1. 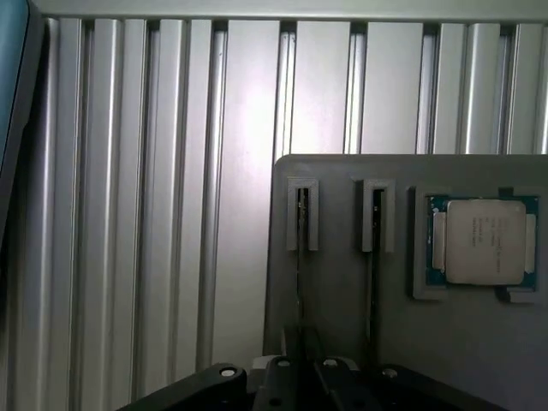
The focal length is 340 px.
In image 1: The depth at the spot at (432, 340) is 7.3 inches.
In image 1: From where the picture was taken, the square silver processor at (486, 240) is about 6.6 inches away.
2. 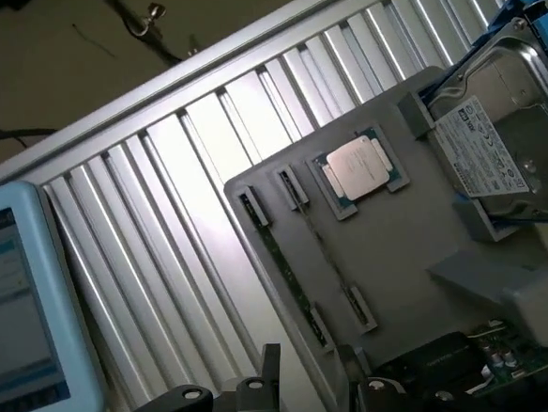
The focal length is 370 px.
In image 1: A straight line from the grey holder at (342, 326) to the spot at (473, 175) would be 4.3 inches long.
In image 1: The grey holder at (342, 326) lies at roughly 7.3 inches from the camera.
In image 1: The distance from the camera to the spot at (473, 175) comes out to 7.1 inches.
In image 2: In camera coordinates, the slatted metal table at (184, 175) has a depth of 12.8 inches.
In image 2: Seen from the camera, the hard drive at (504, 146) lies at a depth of 8.1 inches.
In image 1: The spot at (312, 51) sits 7.6 inches from the camera.
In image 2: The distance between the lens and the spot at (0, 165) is 13.4 inches.
